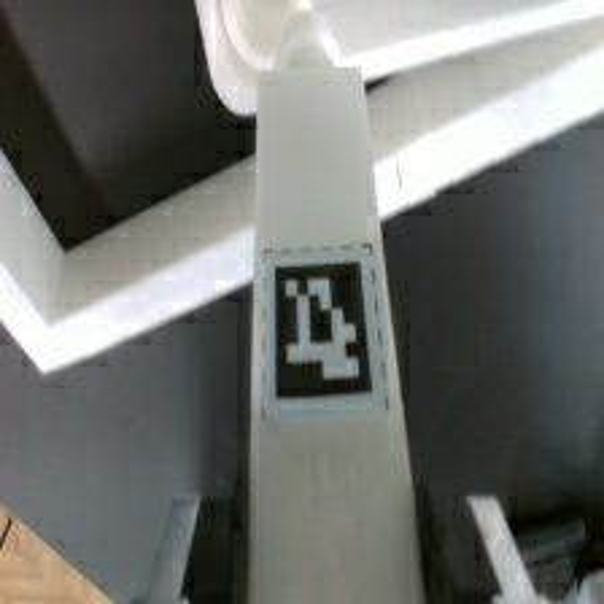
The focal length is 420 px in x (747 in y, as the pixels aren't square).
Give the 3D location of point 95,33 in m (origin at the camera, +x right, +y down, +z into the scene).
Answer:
(-0.093, -0.066, 0.189)

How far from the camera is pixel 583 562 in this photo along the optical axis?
1.518 feet

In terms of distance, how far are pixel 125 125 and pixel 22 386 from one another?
0.159 metres

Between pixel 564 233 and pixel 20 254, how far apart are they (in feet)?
1.003

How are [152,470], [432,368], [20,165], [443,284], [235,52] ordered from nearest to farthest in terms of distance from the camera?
1. [235,52]
2. [20,165]
3. [443,284]
4. [432,368]
5. [152,470]

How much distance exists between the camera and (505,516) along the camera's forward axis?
437 mm

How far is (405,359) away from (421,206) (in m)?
0.084

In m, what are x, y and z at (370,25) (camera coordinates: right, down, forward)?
(0.027, -0.064, 0.178)

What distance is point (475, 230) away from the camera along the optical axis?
0.256 meters

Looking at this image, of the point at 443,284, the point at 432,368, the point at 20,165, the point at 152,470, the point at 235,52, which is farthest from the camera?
the point at 152,470

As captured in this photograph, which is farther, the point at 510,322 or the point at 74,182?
the point at 510,322

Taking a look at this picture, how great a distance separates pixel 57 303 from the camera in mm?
228

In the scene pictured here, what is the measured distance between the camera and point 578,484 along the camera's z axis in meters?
0.416

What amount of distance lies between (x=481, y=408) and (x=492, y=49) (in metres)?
0.198

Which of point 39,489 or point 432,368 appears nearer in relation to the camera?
point 432,368

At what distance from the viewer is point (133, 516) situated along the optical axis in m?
0.388

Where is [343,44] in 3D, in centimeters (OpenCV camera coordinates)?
(1.5, -5.9, 17.6)

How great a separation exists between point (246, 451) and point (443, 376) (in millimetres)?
160

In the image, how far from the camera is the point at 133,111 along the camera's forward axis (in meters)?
0.207

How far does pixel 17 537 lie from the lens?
1892mm

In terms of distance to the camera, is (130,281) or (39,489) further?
(39,489)

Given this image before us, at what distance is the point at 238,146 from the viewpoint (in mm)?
220

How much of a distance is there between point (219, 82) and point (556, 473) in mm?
383
